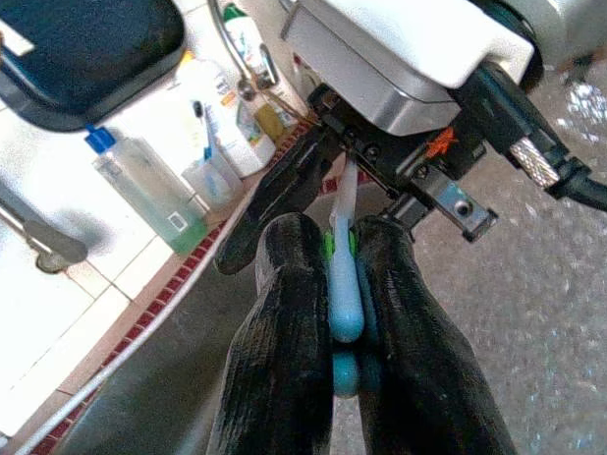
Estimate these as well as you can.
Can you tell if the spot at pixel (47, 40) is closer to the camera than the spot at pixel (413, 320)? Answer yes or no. no
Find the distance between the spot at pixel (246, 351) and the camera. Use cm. 6.3
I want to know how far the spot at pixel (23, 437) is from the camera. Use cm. 42.3
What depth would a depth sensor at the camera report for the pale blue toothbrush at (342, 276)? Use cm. 8.2
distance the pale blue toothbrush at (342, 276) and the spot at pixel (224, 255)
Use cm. 10.4
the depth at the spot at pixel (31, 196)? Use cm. 49.0
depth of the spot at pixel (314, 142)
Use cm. 17.6
